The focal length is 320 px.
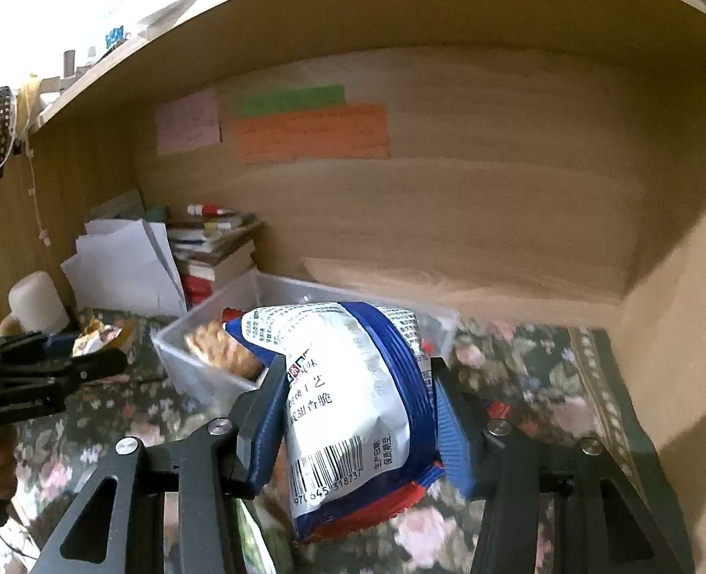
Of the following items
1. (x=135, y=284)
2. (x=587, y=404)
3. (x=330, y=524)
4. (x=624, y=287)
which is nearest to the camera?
(x=330, y=524)

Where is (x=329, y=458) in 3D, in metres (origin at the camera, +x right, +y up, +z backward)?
(-0.006, -0.045, -0.077)

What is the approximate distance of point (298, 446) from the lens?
3.26 inches

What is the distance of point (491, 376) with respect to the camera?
307 millimetres

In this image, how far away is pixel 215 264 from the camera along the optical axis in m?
0.378

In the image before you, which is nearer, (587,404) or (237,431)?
(237,431)

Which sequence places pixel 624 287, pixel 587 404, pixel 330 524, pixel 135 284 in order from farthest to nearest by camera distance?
1. pixel 135 284
2. pixel 624 287
3. pixel 587 404
4. pixel 330 524

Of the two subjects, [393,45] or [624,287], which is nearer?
[393,45]

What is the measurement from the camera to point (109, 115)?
1.213 ft

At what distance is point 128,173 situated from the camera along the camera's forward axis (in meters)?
0.454

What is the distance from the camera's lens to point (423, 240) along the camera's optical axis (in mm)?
375

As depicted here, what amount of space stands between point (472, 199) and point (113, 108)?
503mm

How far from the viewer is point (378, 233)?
0.390 meters

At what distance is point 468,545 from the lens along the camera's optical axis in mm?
158

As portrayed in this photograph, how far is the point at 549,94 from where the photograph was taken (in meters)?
0.242

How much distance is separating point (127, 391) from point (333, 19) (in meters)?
0.416

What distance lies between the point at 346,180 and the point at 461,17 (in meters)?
0.233

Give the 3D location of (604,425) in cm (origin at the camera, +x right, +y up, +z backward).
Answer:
(24.0, -13.3, -21.8)

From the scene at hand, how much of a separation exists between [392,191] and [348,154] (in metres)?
0.068

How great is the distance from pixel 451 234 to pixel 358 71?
0.702 feet

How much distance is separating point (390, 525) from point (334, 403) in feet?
0.548

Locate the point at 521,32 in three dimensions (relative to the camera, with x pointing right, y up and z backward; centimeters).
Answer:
(13.8, 21.1, -17.8)

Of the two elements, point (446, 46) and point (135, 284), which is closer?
point (446, 46)
